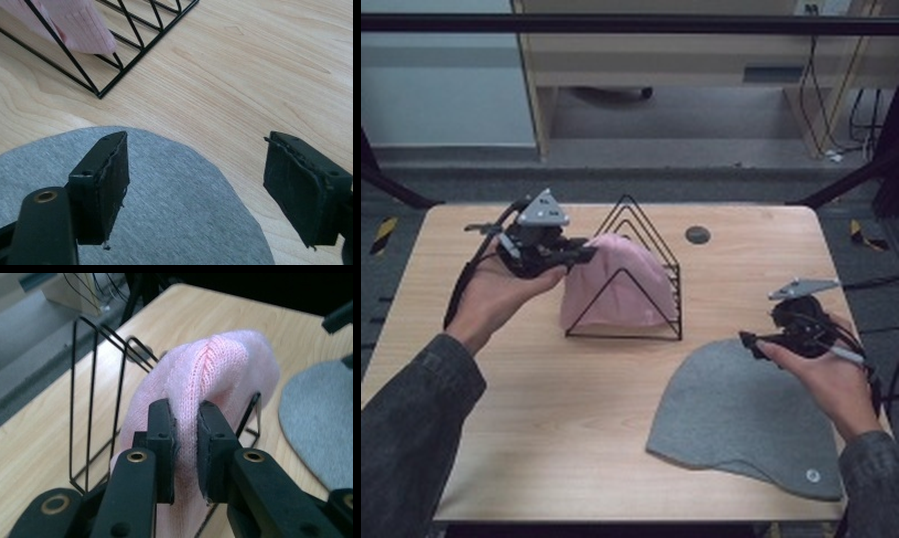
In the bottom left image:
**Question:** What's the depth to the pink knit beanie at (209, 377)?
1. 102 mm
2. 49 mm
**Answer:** 1

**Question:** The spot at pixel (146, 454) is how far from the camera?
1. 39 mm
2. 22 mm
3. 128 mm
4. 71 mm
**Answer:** 4

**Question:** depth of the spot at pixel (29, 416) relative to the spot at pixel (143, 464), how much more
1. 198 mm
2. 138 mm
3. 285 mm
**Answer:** 3

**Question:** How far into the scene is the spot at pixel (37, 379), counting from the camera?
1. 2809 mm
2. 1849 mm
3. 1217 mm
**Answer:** 3

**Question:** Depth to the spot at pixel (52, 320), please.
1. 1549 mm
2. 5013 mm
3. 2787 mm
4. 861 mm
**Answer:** 1

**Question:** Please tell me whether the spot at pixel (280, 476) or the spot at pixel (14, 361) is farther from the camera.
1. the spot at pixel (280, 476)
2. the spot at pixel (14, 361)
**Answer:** 2

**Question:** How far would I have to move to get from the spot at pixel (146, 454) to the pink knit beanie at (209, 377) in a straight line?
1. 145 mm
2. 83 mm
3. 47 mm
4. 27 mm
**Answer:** 3

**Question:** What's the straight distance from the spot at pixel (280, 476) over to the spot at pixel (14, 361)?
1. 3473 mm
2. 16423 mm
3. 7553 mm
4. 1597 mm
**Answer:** 4

